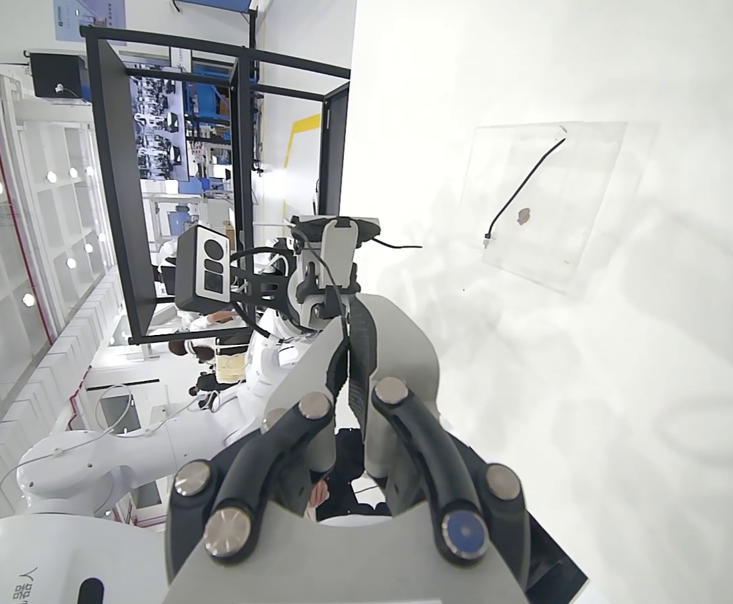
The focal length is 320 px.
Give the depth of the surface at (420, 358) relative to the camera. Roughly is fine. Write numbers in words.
Ninety millimetres

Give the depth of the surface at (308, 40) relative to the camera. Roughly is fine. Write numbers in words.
Two thousand four hundred twenty-eight millimetres

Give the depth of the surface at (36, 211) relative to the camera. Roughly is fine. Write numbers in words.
Three thousand three hundred eighteen millimetres

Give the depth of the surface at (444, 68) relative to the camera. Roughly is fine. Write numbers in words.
Three hundred forty-three millimetres

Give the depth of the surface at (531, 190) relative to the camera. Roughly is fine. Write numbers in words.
Two hundred sixty-three millimetres

